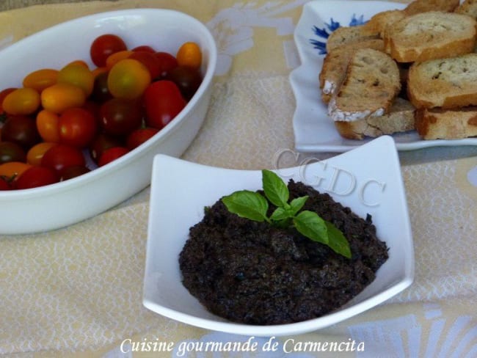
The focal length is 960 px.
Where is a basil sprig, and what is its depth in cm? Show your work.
Position in the image: (286, 212)
Opposite edges: (235, 191), (348, 243)
Span in pixels = √((348 - 235)² + (243 - 191)²) = 124 px
Actual span ≈ 6.5 cm
Distance = focal length · actual span / span in pixels = 960 · 6.5 / 124 = 50.3 cm
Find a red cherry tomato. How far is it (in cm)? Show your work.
Position in the image: (162, 103)
Opposite edges: (155, 128), (169, 81)
Span in pixels = √((169 - 155)² + (128 - 81)²) = 49 px
Actual span ≈ 3.2 cm
Distance = focal length · actual span / span in pixels = 960 · 3.2 / 49 = 62.7 cm
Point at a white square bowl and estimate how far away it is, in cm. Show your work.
Position in the image: (209, 184)
Opposite edges: (147, 246), (407, 210)
Span in pixels = √((407 - 147)² + (246 - 210)²) = 262 px
Actual span ≈ 14.7 cm
Distance = focal length · actual span / span in pixels = 960 · 14.7 / 262 = 53.9 cm
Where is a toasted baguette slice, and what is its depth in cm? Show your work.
Position in the image: (381, 122)
Opposite edges: (340, 133), (413, 114)
Span in pixels = √((413 - 340)² + (133 - 114)²) = 75 px
Actual span ≈ 4.9 cm
Distance = focal length · actual span / span in pixels = 960 · 4.9 / 75 = 62.7 cm
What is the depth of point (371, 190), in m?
0.55
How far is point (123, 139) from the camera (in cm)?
62.3
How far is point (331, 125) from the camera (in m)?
0.63
